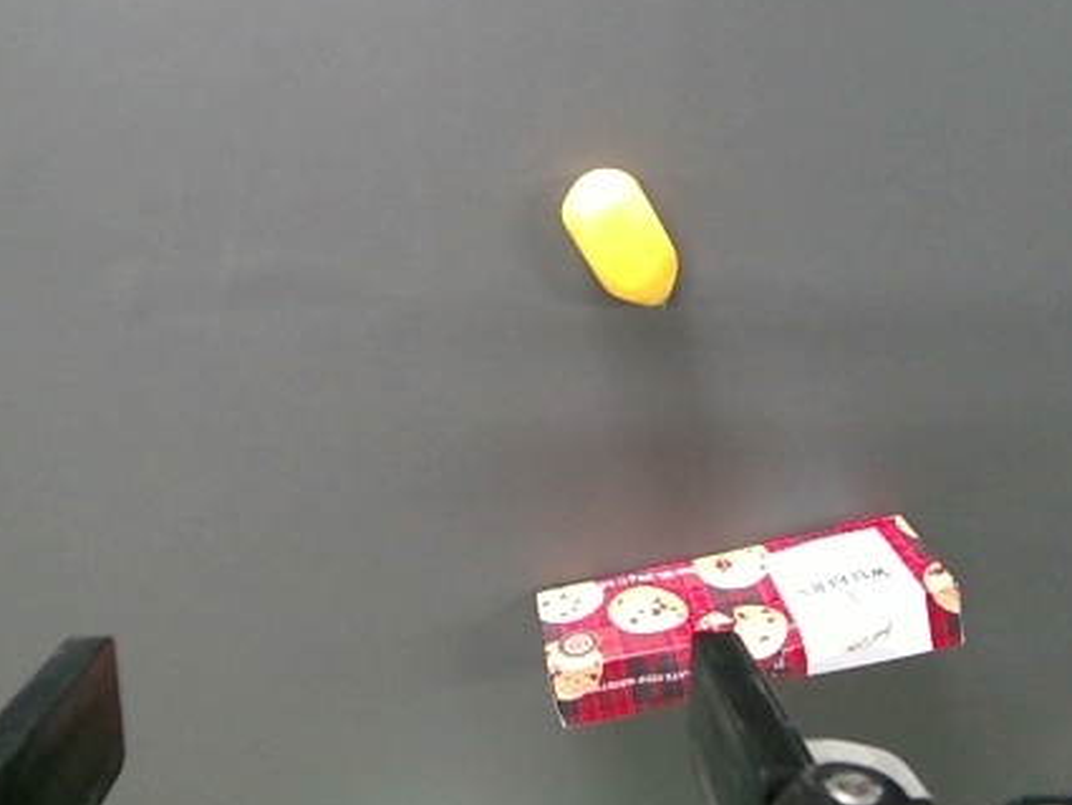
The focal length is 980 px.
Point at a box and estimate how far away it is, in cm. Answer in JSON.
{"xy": [841, 599], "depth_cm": 56.0}
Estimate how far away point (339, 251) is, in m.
0.591
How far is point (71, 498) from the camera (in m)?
0.629
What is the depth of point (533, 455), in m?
0.619
